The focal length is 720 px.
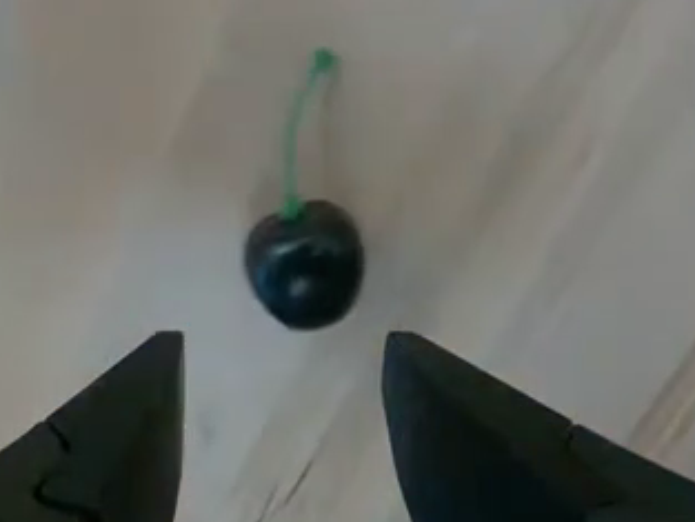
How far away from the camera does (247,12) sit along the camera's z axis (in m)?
0.138

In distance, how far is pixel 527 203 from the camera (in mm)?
157

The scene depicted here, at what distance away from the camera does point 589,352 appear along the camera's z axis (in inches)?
6.67

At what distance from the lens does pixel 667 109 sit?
0.154 metres

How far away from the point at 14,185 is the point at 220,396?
6.6 centimetres

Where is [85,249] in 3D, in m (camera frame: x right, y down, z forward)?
(-0.057, -0.002, 0.149)

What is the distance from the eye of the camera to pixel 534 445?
75 mm

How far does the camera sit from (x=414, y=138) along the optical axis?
0.491 ft

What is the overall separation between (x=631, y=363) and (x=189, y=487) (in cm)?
10.5

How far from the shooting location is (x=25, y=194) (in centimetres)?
14.4

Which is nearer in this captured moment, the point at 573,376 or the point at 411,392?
the point at 411,392

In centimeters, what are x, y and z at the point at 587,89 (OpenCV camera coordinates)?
(4.6, -3.4, 15.1)

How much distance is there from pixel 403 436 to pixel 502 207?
71mm

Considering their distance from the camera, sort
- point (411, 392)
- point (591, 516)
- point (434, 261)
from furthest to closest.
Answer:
1. point (434, 261)
2. point (411, 392)
3. point (591, 516)

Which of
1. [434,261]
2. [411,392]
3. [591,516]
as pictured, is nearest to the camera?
[591,516]

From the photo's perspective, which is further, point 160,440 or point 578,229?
point 578,229

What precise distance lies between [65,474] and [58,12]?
0.104 metres

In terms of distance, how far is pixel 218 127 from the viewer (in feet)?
0.474

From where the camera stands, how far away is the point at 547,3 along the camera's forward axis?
0.144m

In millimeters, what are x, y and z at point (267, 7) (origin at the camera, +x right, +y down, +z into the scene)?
(-16, -49, 138)

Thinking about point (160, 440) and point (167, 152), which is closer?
point (160, 440)

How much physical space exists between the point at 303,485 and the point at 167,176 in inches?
3.18

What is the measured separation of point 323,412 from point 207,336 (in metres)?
0.032
